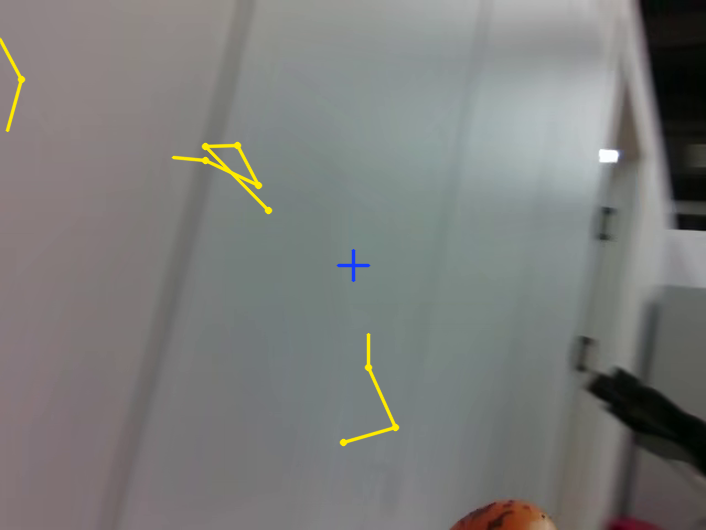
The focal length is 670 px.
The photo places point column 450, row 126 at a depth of 51.6 cm.
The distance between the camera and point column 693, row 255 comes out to 153.4 cm.
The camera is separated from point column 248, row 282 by 33.5 cm.
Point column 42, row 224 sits 23.8 cm from the camera.
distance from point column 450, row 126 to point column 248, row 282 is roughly 25.1 cm
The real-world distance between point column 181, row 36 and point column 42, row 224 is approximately 9.9 cm.
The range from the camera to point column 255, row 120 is 32.4 cm.
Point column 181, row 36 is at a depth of 28.1 cm.
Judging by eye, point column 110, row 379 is 27.0 cm from the camera.
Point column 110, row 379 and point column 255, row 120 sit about 13.7 cm from each other.
